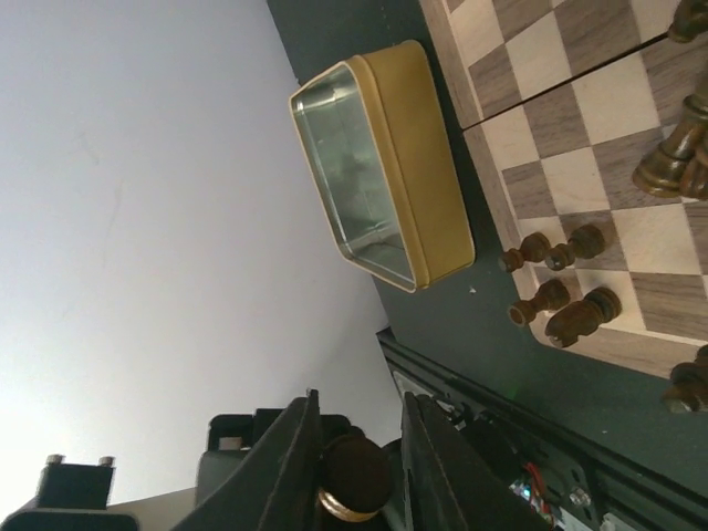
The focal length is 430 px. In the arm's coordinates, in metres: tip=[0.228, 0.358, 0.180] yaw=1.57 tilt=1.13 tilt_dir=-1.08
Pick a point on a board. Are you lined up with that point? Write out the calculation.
Board: at (505, 50)
Spot straight below the gripper: (362, 417)
Gap right in the image ≈ -0.123 m (measured parallel to the ground, though from here the point appears right of the landing spot)
Gap up in the image ≈ -0.001 m
Image right, in the arm's axes = (cos(yaw), sin(yaw)) = (cos(1.57), sin(1.57)) = (0.001, 1.000)
Image up, in the arm's axes = (-sin(yaw), cos(yaw)) = (-1.000, 0.001)
Move = gap right × image right + gap up × image up = -0.123 × (0.001, 1.000) + (-0.001) × (-1.000, 0.001) = (0.001, -0.123) m
Target = tip + move = (0.228, 0.358) + (0.001, -0.123) = (0.229, 0.235) m
Distance to move = √(0.001² + (-0.123)²) = 0.123 m
Lined up (within 0.02 m)? 0.123 ≥ 0.02, so no
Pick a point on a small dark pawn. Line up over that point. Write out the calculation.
Small dark pawn: at (586, 243)
Spot straight below the gripper: (362, 417)
Gap right in the image ≈ -0.039 m (measured parallel to the ground, though from here the point appears right of the landing spot)
Gap up in the image ≈ -0.055 m (measured parallel to the ground, though from here the point appears above the landing spot)
Image right, in the arm's axes = (cos(yaw), sin(yaw)) = (cos(1.57), sin(1.57)) = (0.001, 1.000)
Image up, in the arm's axes = (-sin(yaw), cos(yaw)) = (-1.000, 0.001)
Move = gap right × image right + gap up × image up = -0.039 × (0.001, 1.000) + (-0.055) × (-1.000, 0.001) = (0.055, -0.039) m
Target = tip + move = (0.228, 0.358) + (0.055, -0.039) = (0.283, 0.319) m
Distance to move = √(0.055² + (-0.039)²) = 0.067 m
Already lined up (within 0.02 m)? 0.067 ≥ 0.02, so no
